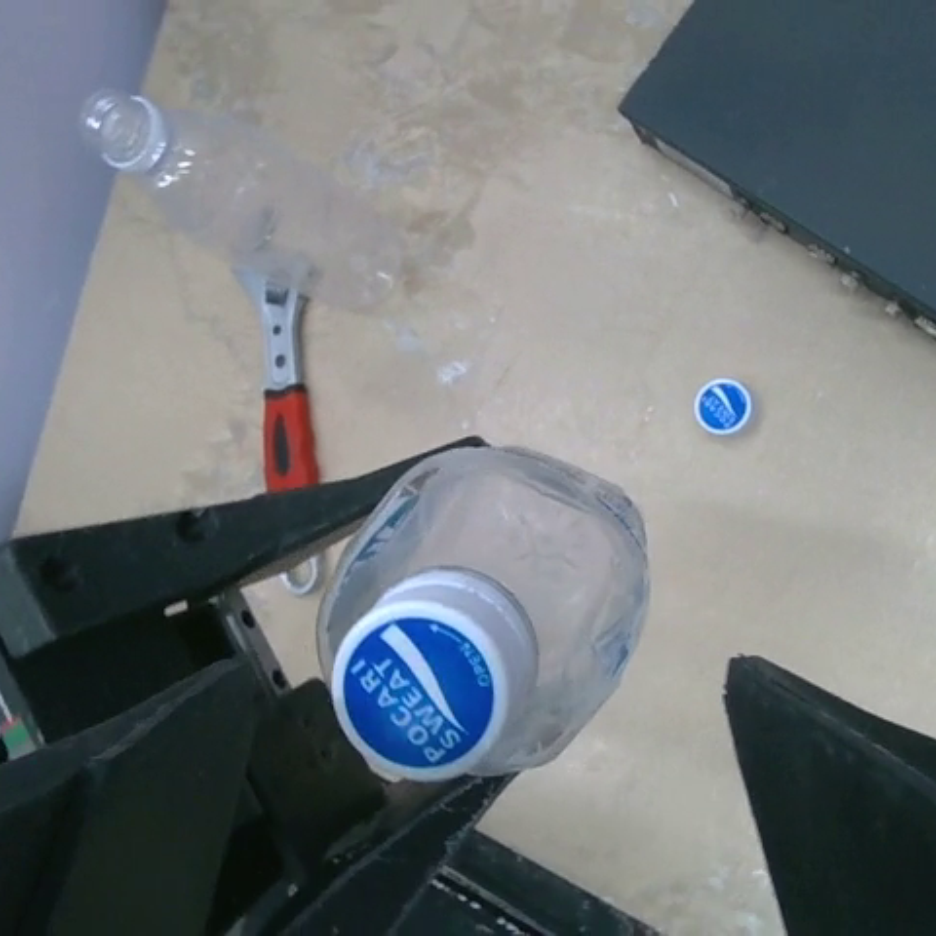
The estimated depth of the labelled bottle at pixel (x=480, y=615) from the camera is 0.131 m.
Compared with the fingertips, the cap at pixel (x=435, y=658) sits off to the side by 0.008 m to the left.
